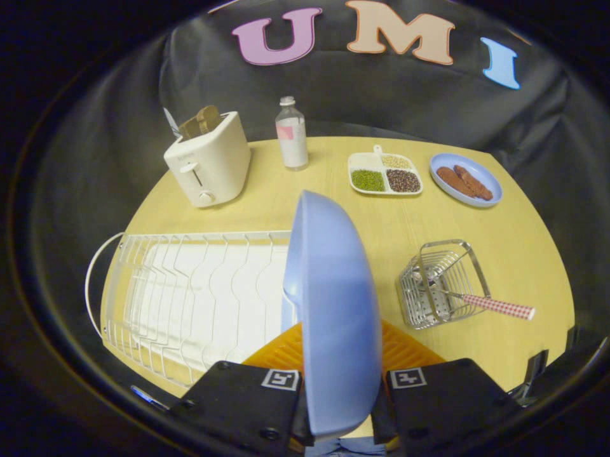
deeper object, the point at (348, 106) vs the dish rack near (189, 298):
The point at (348, 106).
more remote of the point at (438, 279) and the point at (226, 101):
The point at (226, 101).
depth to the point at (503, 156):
0.49 m.
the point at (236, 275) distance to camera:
0.32 m.
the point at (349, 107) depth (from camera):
0.59 m.
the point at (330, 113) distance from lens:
0.63 m.
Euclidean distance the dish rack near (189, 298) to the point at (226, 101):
0.71 m.
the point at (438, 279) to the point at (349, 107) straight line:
0.66 m.
